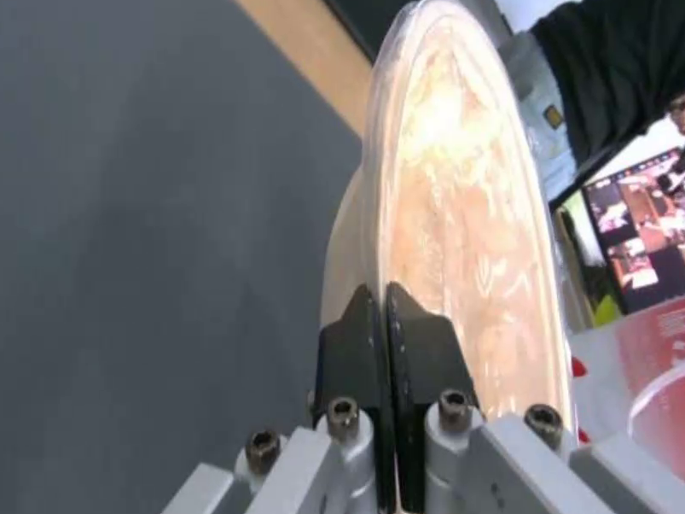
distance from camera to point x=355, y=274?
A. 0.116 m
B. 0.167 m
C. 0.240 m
B
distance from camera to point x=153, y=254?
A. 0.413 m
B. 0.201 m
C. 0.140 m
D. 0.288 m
B
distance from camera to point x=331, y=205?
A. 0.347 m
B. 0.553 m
A
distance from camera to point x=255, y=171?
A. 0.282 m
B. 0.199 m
A
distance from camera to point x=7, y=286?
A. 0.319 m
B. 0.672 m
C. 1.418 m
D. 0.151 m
D
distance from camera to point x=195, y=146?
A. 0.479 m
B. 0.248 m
B
